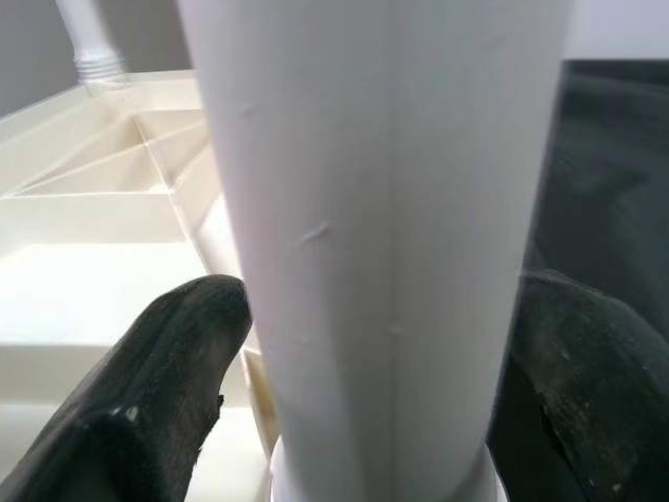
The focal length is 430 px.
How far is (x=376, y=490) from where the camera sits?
7.2cm

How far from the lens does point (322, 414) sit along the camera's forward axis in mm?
64

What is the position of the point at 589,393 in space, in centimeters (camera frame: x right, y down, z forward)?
(3.9, 2.2, 6.6)

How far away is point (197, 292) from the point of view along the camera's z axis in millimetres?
79

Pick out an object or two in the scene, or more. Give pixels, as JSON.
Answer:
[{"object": "leg", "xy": [379, 209]}]

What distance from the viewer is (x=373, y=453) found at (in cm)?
6.5

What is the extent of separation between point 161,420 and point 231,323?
0.078 ft

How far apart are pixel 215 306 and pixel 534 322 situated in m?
0.057

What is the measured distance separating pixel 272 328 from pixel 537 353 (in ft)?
0.156

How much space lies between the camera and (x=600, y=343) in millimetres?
65

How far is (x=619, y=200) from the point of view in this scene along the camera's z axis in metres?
0.245

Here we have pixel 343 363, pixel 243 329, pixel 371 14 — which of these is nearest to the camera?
pixel 371 14

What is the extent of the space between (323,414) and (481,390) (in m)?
0.023

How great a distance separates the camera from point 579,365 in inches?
2.68

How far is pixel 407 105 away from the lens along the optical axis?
0.035 metres

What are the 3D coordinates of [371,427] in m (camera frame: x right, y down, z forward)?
(0.005, 0.025, 0.061)

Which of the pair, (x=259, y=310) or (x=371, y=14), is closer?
(x=371, y=14)

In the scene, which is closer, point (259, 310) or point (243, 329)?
point (259, 310)
